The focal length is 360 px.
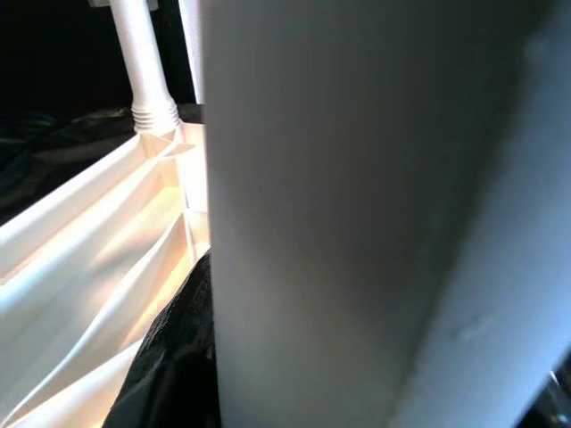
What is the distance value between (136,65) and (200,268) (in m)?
0.34

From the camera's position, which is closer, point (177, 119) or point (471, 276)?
point (471, 276)

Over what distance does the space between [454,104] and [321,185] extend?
0.065 ft

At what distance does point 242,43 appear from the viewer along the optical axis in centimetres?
4.6

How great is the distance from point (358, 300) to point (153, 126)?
0.37m

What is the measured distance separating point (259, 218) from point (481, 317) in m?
0.04

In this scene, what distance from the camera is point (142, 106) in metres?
0.37

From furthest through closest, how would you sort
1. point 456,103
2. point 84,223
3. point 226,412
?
point 84,223, point 226,412, point 456,103

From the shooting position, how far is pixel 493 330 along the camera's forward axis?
55 mm

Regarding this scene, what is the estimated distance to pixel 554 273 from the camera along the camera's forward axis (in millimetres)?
51

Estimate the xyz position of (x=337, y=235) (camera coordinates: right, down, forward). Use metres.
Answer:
(0.008, 0.004, 0.053)

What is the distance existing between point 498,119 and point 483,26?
0.034 ft

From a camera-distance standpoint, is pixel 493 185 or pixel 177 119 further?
pixel 177 119

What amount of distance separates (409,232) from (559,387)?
42 millimetres

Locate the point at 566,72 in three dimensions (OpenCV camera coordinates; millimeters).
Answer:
(31, -15, 39)

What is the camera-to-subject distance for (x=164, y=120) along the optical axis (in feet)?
1.24

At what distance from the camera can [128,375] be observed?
0.06 m

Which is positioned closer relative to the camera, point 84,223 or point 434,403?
point 434,403

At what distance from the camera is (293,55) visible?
0.151ft

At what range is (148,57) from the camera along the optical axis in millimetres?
355

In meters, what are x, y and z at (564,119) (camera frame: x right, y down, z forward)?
(0.032, -0.010, 0.041)

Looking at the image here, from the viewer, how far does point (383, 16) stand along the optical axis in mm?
42

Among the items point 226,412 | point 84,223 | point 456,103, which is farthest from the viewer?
point 84,223
